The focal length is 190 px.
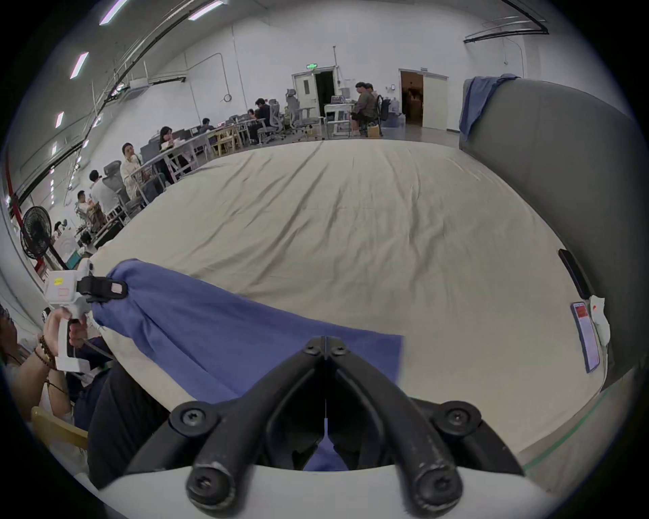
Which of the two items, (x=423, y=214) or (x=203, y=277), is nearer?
(x=203, y=277)

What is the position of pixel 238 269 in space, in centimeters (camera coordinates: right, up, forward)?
(-16.7, -1.8, 34.9)

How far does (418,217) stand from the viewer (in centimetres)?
40.2

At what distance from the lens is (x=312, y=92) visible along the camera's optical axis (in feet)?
15.86

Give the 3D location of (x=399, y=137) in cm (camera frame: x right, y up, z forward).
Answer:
(172.7, 283.4, 364.1)

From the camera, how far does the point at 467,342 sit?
20.0 centimetres

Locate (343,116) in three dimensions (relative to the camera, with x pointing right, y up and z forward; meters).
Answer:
(0.352, 2.686, 2.958)

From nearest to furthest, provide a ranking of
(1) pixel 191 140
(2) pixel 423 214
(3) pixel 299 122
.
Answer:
1. (2) pixel 423 214
2. (1) pixel 191 140
3. (3) pixel 299 122

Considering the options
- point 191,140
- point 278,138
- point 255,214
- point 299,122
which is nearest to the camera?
point 255,214

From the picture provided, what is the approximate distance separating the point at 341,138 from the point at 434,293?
407.2cm

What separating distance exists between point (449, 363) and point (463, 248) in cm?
23.7

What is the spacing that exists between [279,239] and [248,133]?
5331mm

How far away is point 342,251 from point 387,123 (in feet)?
19.34

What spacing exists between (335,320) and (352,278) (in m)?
0.08

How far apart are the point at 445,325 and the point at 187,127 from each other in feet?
33.74

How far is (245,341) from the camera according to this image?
0.720 feet

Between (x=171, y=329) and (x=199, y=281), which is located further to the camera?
(x=199, y=281)

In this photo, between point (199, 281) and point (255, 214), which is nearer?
point (199, 281)

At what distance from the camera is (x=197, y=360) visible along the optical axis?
7.83 inches

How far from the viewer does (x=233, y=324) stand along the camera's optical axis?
0.786 ft

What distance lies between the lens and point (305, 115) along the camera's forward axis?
312.5cm

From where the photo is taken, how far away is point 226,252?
391 mm

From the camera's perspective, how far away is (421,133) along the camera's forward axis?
4.13m
